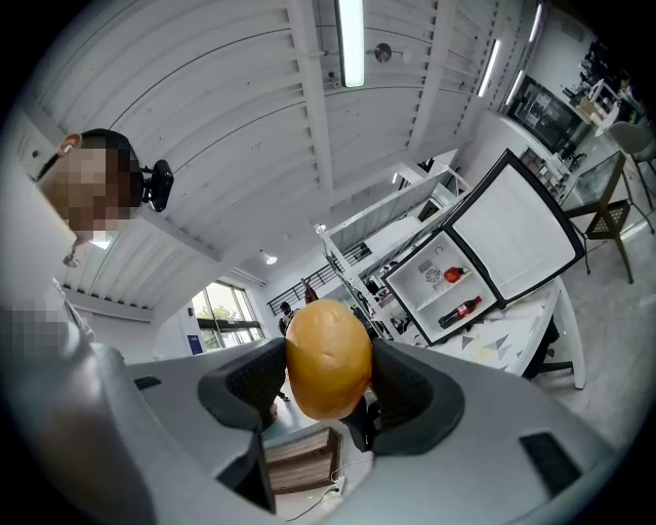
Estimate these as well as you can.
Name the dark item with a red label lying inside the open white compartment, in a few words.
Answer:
A bottle
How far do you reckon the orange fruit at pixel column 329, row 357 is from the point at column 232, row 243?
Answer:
approximately 2.34 m
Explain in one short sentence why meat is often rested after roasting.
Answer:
Resting helps the meat hold on to its juices when it is cut.
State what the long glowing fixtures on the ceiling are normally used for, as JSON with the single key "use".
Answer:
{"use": "lighting the room"}
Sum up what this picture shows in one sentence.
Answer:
A gripper holds a rounded yellow-orange object in a bright room with a white ceiling, while a white compartment with a black-edged lid stands open nearby and a person in dark headgear is at the left.
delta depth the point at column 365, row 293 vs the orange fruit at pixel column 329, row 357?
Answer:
approximately 1.03 m
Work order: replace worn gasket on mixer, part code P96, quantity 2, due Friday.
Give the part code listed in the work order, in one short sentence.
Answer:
The part code is P96.
